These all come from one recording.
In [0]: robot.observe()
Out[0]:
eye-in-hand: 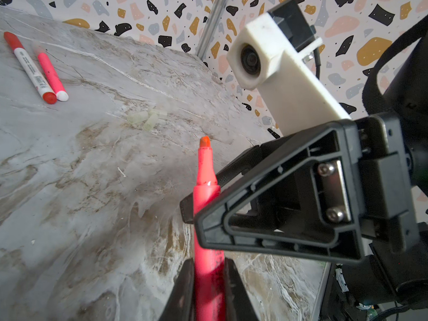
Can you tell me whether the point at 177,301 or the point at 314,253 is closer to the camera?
The point at 177,301.
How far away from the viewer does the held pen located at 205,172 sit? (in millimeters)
Approximately 95 mm.
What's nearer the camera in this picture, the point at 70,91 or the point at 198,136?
The point at 70,91.
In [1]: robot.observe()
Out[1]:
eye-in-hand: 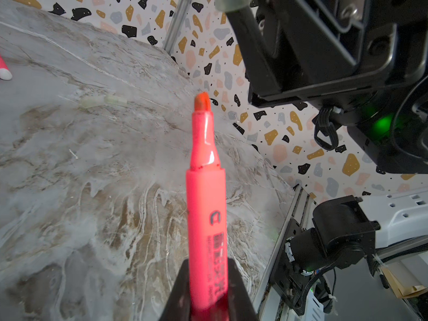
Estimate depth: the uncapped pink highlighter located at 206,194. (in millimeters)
Approximately 62 mm.
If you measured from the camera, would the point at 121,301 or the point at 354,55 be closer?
The point at 354,55.
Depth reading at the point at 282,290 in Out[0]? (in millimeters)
Approximately 257 mm.
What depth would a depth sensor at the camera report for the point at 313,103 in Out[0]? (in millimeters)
Approximately 118 mm.
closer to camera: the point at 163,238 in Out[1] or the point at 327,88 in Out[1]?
The point at 327,88 in Out[1].
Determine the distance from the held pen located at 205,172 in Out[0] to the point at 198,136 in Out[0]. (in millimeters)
Approximately 303 mm.
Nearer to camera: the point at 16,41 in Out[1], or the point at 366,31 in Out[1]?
The point at 366,31 in Out[1].
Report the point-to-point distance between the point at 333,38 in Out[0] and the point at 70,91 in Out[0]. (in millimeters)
Approximately 640 mm.
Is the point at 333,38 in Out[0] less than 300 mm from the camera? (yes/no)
No.
